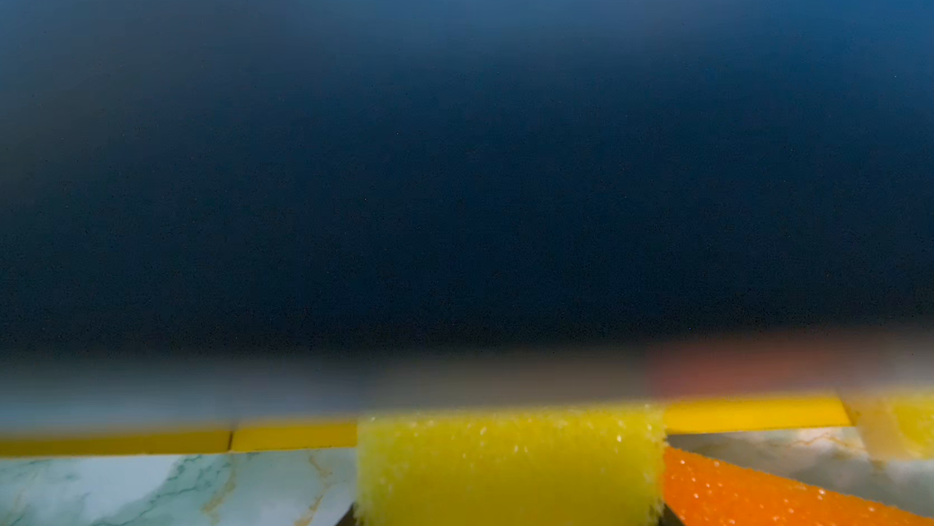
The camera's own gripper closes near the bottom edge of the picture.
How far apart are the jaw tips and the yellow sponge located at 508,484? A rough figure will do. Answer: It's 20 mm.
